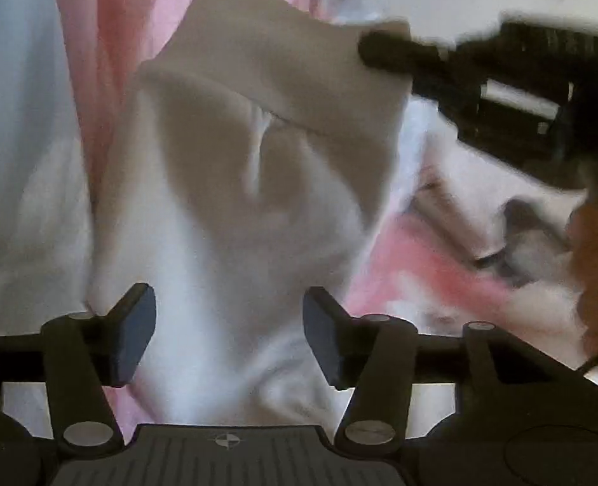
Operator: Compare point (441, 281) with point (7, 2): which one is closer to the camera?
Robot: point (7, 2)
Operator: Now find how far point (441, 281) is from point (567, 5). Measure in cm. Number only.
Robot: 141.1
Operator: Give the depth of point (91, 476) relative to the camera. Measure in cm. Number only.
Robot: 5.4
